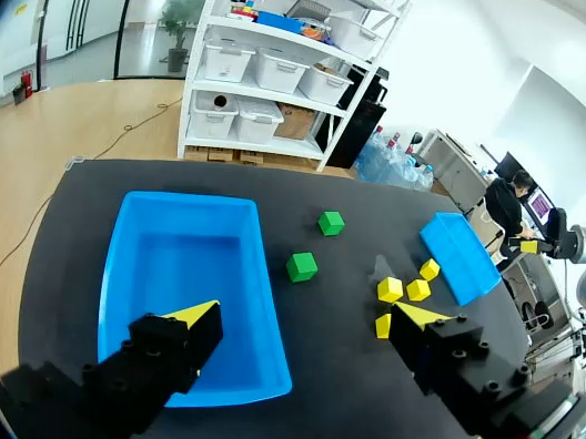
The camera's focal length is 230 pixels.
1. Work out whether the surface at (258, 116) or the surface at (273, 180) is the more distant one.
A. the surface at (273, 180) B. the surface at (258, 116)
B
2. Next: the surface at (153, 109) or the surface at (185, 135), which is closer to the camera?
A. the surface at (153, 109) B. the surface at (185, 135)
B
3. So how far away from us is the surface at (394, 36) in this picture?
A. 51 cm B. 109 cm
B
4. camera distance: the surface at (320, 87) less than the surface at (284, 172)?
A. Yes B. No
B
